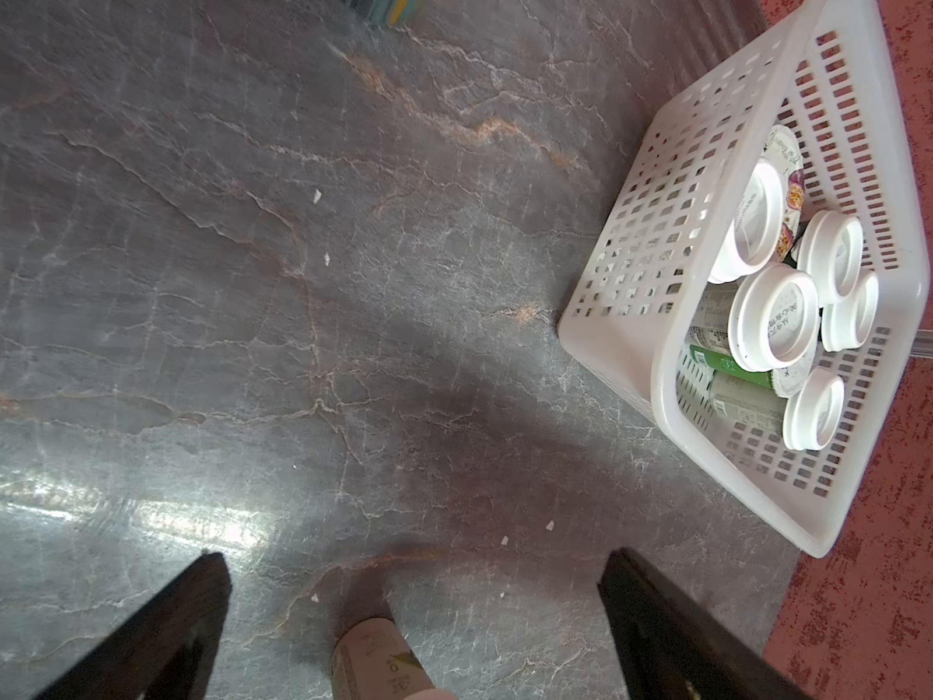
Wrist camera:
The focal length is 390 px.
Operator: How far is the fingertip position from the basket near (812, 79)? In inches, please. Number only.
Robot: 14.8
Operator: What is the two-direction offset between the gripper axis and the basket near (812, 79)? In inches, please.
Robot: 10.3 to the right / 4.7 up
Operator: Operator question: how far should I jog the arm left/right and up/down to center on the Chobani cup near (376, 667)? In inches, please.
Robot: 0.9 to the left / 6.2 down
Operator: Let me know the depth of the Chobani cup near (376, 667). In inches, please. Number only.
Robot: 8.5
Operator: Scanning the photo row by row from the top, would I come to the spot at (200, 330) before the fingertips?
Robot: yes
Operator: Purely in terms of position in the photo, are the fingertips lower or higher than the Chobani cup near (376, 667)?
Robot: higher
